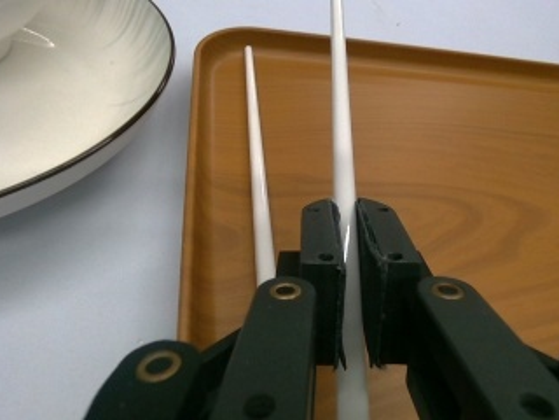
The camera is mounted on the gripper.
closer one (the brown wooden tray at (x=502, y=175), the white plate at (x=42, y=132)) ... the white plate
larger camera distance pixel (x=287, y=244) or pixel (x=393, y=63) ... pixel (x=393, y=63)
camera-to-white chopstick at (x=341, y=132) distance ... 0.140 m
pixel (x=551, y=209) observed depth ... 0.169 m
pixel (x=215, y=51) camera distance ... 0.201 m
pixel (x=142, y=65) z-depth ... 0.170 m
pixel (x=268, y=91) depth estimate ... 0.193 m
